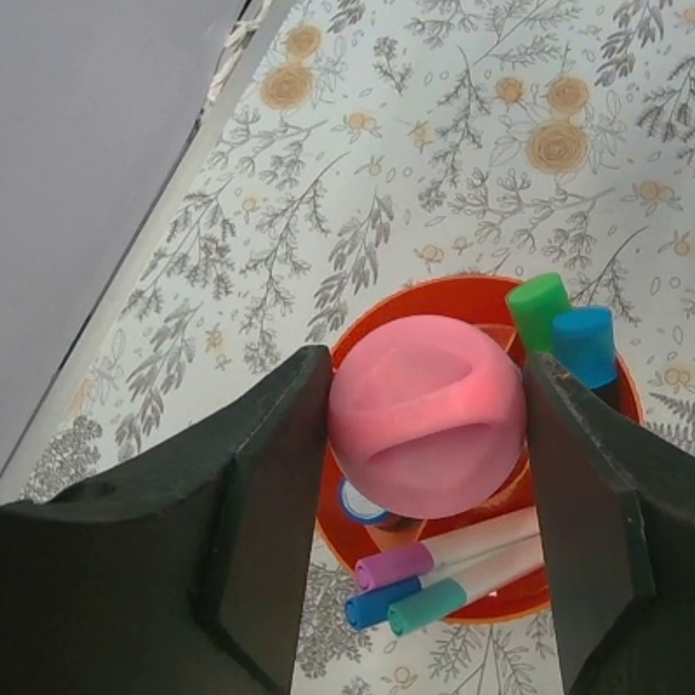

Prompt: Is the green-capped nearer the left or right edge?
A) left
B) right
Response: B) right

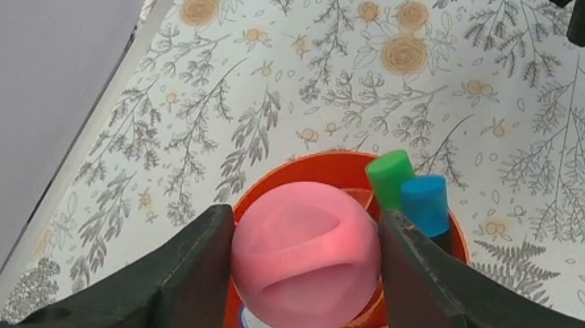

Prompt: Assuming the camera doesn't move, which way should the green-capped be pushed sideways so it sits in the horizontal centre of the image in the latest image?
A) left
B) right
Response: A) left

